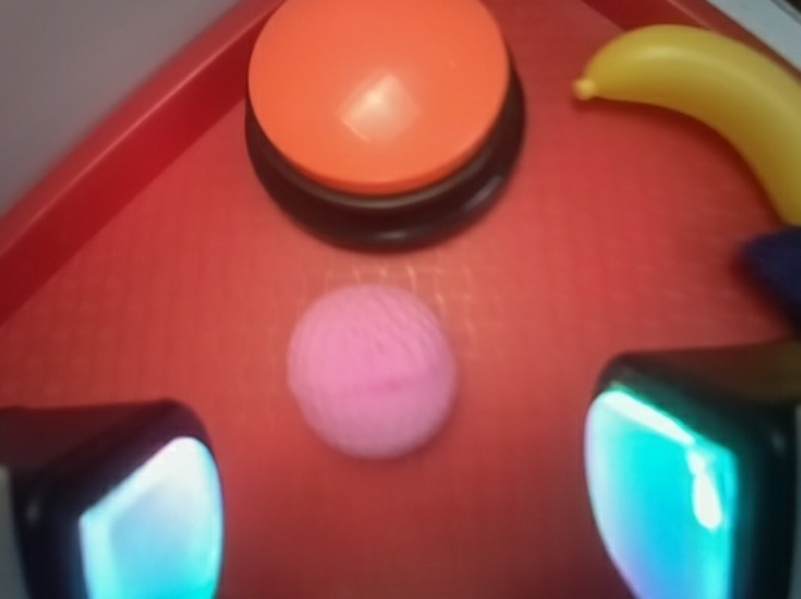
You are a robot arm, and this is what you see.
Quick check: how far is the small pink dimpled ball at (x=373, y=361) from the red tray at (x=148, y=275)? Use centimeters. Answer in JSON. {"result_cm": 8.7}
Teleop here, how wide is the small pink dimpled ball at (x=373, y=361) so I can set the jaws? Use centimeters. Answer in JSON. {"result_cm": 3.9}
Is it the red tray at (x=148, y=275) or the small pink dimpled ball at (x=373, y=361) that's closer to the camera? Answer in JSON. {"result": "small pink dimpled ball"}
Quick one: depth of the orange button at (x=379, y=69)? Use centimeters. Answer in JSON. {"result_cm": 13.0}
